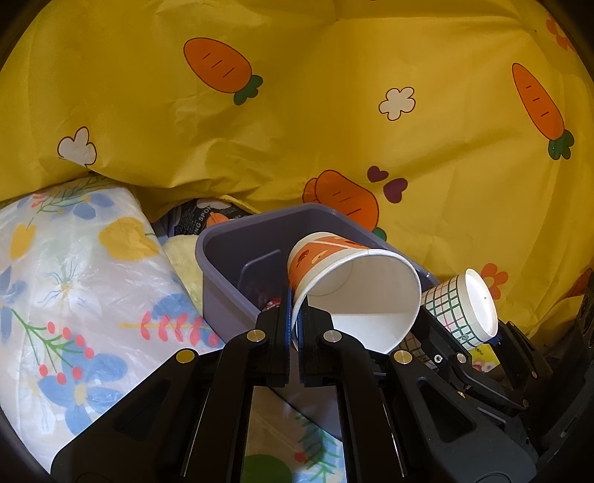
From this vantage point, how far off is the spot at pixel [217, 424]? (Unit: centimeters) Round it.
4
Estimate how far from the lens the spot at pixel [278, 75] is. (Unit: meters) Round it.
0.34
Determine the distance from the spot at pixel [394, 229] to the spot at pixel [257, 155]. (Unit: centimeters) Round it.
31
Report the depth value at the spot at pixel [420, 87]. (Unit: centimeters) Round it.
26
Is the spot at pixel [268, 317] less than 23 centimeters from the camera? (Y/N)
Y.
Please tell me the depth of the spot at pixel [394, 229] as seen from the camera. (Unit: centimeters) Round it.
39
